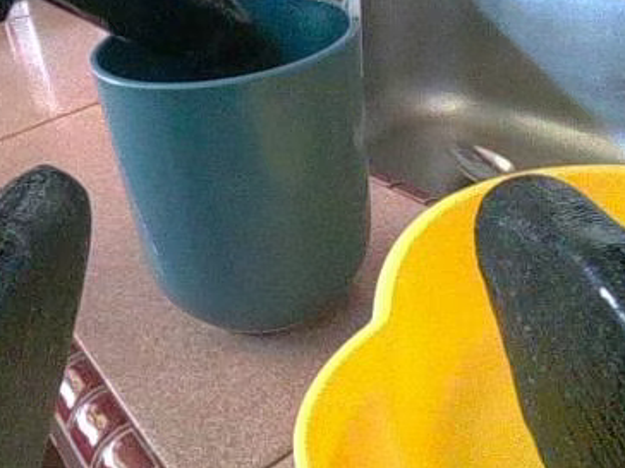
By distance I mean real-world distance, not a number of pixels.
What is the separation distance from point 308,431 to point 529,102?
1.800 ft

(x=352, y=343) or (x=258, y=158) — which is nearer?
(x=352, y=343)

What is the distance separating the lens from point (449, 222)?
6.47 inches

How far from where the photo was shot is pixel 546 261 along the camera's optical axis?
0.082m

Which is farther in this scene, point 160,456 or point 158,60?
point 158,60

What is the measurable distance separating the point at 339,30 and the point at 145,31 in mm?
60

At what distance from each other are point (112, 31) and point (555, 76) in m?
0.469

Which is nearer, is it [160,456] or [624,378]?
[624,378]

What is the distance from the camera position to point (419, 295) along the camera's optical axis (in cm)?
16.0

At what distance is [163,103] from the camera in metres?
0.171

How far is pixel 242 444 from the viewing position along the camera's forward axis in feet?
0.649

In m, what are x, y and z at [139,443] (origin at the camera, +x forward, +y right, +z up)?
(0.202, -0.050, -0.060)

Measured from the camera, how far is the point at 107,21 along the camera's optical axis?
20.2cm

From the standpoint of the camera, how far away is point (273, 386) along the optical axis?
214mm

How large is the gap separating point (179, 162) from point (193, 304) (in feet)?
0.171

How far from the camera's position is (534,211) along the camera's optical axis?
0.293 feet

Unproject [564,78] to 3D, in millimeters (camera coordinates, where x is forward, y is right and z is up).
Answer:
(582, 205, 129)

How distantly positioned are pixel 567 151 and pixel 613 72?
7.4 cm

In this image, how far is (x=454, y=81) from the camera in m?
0.659

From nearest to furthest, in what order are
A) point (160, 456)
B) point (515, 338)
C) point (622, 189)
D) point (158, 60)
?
point (515, 338) → point (622, 189) → point (160, 456) → point (158, 60)

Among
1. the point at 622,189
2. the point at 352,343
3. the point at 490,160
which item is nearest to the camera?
the point at 352,343

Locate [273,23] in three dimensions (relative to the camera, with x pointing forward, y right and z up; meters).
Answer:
(0.225, -0.013, 0.070)

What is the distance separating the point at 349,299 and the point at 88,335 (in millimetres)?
92
